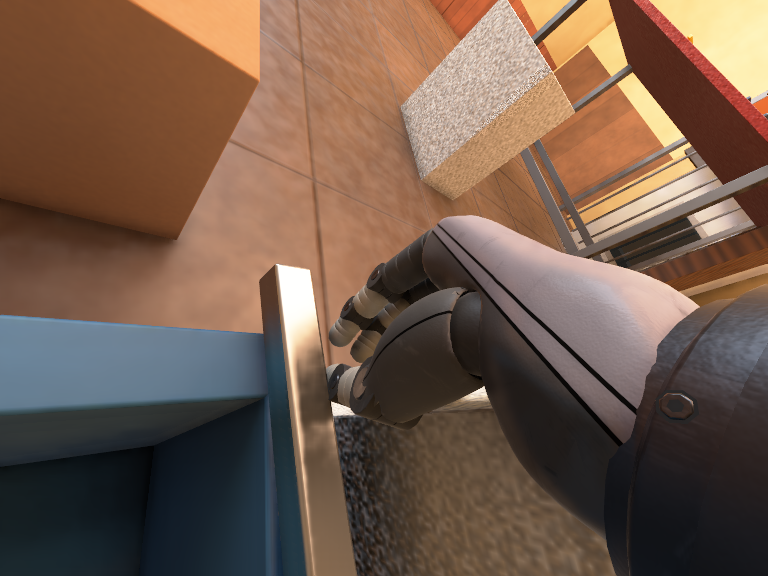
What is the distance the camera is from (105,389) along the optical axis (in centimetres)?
10.3

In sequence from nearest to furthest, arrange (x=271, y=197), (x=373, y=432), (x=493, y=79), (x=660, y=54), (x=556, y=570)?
1. (x=556, y=570)
2. (x=373, y=432)
3. (x=271, y=197)
4. (x=493, y=79)
5. (x=660, y=54)

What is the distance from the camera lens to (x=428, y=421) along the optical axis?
15.6cm

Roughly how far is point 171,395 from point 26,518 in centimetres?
23.6

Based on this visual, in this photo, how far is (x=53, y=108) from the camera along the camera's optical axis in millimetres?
237

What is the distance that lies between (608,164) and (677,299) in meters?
3.70

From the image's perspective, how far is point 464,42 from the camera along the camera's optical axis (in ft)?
3.17

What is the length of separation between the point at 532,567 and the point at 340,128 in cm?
86.2

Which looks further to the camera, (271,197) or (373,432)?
(271,197)

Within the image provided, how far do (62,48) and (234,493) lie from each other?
0.30m

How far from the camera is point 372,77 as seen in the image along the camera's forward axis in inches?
42.61

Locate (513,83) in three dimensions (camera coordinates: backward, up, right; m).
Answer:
(-0.813, 0.534, 0.338)

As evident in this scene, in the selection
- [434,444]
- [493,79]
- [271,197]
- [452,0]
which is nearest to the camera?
[434,444]

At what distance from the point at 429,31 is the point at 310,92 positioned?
1.95 meters

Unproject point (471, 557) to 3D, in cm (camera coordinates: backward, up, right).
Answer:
(-13.6, -11.8, 3.8)

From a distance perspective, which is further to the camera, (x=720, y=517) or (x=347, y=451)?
(x=347, y=451)

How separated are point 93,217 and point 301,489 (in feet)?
1.30

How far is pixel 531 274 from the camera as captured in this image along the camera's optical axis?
0.07 m

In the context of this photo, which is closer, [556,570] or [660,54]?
[556,570]

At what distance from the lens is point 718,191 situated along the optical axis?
37.27 inches

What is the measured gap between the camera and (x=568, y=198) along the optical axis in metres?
1.83

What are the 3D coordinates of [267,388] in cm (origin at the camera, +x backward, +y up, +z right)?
(-14.0, -4.5, -5.2)

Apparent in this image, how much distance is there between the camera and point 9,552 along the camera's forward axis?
8.22 inches
